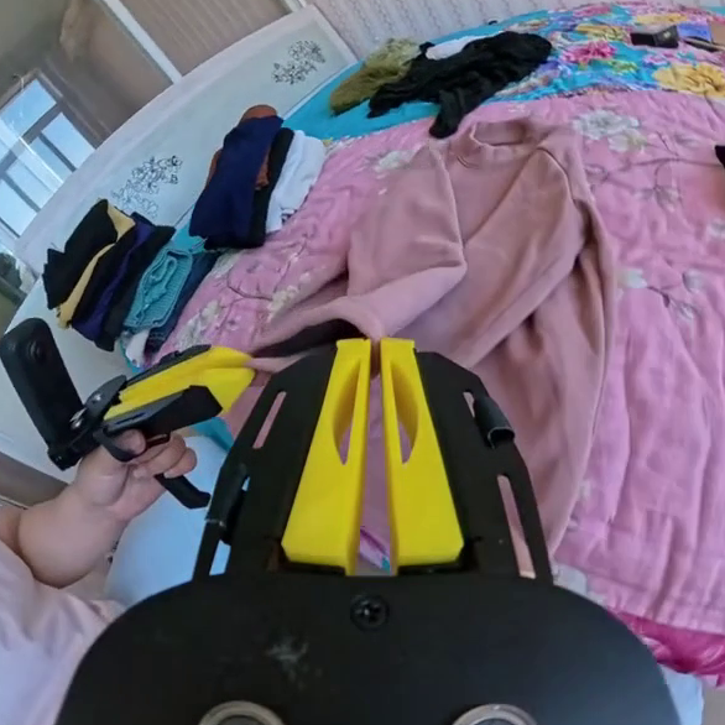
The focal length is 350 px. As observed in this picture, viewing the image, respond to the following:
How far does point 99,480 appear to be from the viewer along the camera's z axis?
0.196 m

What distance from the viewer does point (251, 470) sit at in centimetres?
7.5

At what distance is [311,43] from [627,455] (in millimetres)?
1836

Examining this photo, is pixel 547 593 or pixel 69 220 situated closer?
pixel 547 593

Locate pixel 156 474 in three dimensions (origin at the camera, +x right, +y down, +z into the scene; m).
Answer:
(-0.150, 0.083, 0.222)

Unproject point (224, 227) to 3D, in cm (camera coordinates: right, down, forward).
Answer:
(-28.4, -27.2, 64.5)

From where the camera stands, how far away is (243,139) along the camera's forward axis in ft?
2.035

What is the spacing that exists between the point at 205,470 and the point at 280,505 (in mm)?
457

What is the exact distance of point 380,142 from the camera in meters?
0.673

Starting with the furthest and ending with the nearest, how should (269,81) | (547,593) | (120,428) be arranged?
(269,81) → (120,428) → (547,593)

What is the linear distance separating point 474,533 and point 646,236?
1.256 ft

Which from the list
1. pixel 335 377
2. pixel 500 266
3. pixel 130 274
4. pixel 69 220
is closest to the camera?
pixel 335 377

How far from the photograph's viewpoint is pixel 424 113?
665mm

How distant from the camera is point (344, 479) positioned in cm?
7.4

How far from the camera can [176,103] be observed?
2.959 ft

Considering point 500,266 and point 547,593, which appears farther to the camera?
point 500,266

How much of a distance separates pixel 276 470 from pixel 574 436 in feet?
0.777

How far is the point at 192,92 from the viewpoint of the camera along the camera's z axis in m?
0.926

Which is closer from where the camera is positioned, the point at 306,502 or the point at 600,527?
the point at 306,502

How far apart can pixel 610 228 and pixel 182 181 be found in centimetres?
122.5

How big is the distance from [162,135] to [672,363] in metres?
1.392

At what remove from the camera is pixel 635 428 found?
21.1 cm

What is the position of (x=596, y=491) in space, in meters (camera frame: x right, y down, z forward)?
(0.167, 0.095, 0.207)
